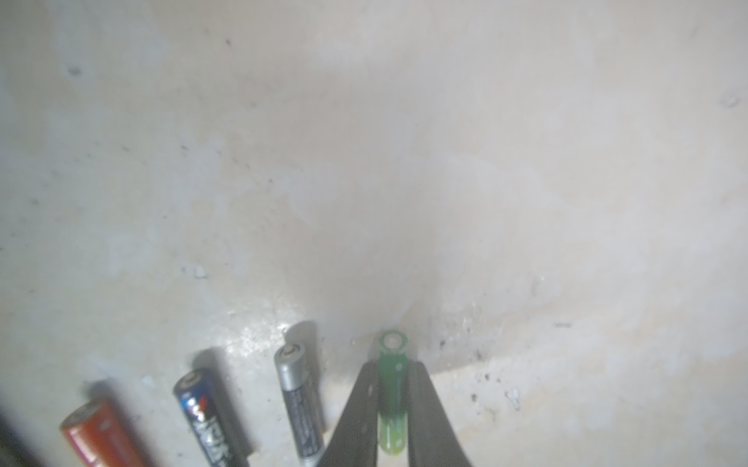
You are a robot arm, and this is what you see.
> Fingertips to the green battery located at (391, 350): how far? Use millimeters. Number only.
17
